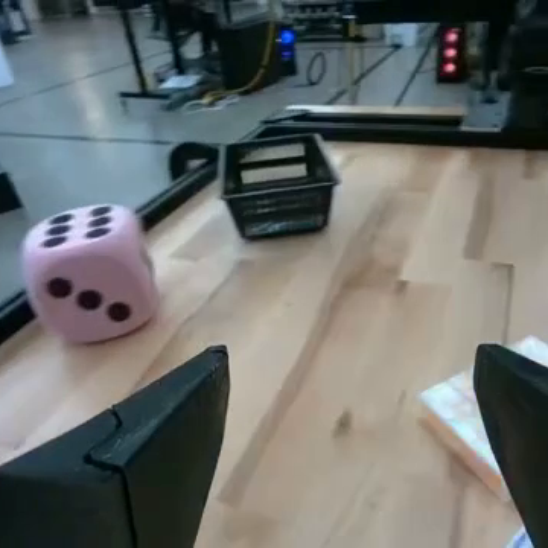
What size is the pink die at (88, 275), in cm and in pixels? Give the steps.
True size ≈ 10.0 cm
Edges: (73, 211), (104, 338)
Size in pixels = sqrt((104 - 73)^2 + (338 - 211)^2) = 131 px
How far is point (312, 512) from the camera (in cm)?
24.5
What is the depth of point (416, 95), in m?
3.674
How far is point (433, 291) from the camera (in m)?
0.388
